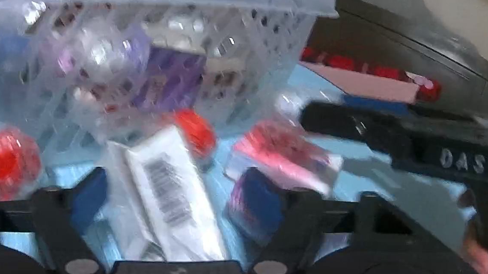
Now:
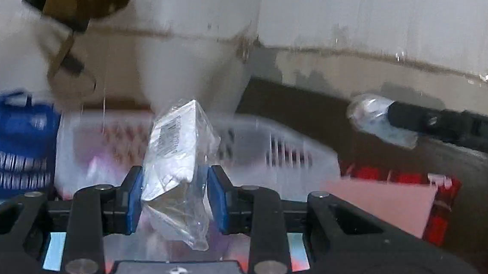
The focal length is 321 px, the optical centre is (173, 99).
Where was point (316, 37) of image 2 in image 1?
out of view
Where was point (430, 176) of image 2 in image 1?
[409, 74]
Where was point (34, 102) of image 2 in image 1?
out of view
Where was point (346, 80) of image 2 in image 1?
out of view
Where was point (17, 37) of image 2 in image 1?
out of view
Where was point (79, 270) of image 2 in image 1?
on the gripper
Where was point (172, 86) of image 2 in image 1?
out of view
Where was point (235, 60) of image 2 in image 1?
out of view
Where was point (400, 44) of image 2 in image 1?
out of view
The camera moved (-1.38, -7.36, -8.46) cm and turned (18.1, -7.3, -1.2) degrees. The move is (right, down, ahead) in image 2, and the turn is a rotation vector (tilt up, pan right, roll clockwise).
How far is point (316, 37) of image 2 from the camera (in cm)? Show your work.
In image 1: out of view, so can't triangulate
Estimated depth ≈ 118.1 cm
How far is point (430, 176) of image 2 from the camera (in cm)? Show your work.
In image 1: (409, 74)
Lens distortion: too large to triangulate
Estimated depth ≈ 72.6 cm
